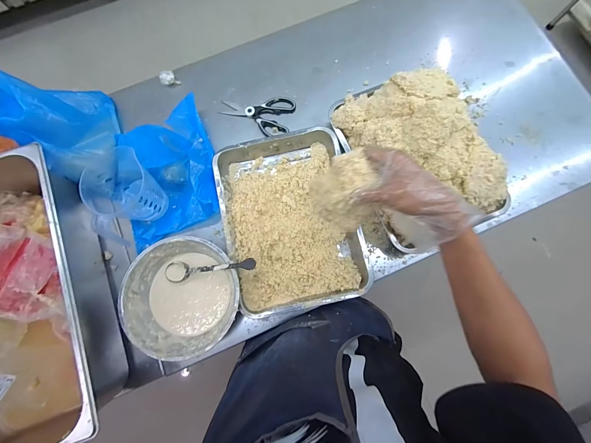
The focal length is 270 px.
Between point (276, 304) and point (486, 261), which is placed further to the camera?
point (276, 304)

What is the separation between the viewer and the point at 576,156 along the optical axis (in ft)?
2.111

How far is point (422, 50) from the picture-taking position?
719mm

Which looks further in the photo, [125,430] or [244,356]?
[125,430]

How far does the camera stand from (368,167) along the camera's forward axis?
0.375 metres

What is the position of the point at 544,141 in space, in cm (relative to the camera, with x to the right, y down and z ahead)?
(60.9, -19.5, 65.6)

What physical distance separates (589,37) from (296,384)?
8.173 feet

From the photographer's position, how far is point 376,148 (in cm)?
36.4

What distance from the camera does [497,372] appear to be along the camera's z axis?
0.324 m

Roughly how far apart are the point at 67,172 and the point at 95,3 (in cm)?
186.8

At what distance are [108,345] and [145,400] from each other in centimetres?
14.7

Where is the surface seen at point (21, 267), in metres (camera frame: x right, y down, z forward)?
(-0.506, 0.085, 0.496)

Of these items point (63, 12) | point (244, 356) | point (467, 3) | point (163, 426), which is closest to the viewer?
point (244, 356)

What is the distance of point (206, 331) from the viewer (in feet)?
1.850

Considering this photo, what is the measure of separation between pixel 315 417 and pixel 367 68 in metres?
0.753

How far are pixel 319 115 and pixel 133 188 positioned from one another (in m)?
0.474

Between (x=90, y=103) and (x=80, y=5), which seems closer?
(x=90, y=103)

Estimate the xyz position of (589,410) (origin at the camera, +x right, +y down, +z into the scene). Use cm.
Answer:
(143.6, 92.4, 131.3)

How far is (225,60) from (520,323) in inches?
32.71

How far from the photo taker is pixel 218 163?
0.609m

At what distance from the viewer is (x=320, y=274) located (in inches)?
22.68

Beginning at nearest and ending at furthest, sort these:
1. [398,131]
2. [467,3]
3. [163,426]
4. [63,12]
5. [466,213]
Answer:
[466,213]
[398,131]
[163,426]
[467,3]
[63,12]

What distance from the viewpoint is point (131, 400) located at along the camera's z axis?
1.840ft
